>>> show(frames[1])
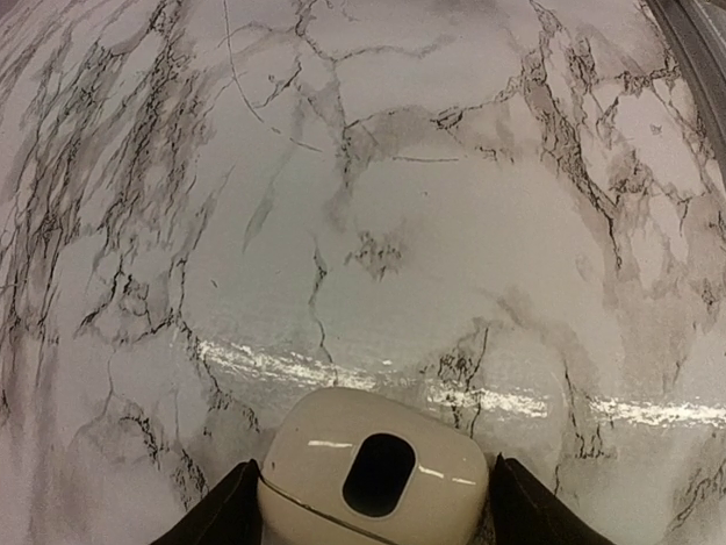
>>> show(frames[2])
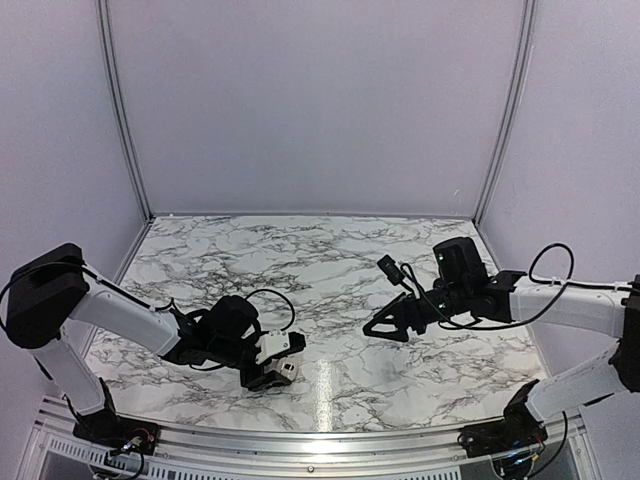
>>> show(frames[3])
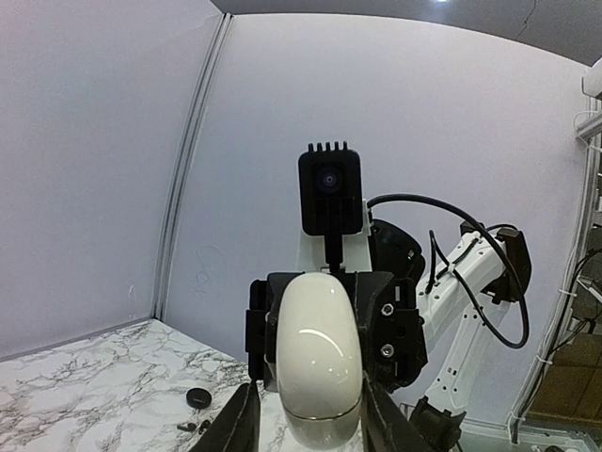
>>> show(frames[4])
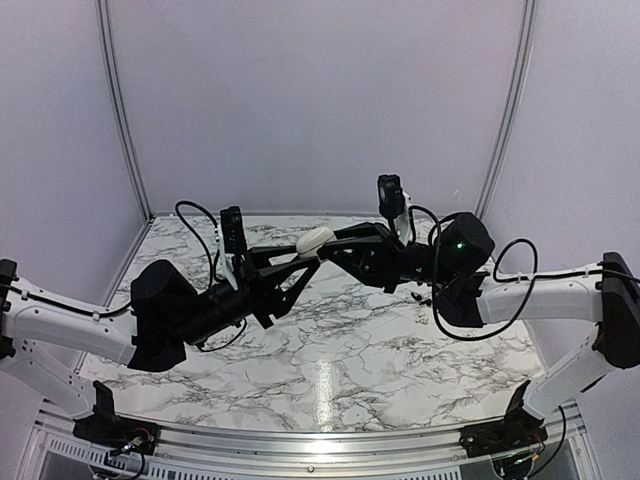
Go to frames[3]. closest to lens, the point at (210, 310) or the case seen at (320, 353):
case seen at (320, 353)
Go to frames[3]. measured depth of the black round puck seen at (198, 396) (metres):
0.52
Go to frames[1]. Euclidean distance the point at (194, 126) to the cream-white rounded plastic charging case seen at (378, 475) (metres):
0.15
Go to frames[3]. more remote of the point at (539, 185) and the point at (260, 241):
point at (260, 241)
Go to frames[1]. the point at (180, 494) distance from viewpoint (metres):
0.10
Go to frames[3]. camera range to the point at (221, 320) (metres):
0.82
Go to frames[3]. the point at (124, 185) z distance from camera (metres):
0.68
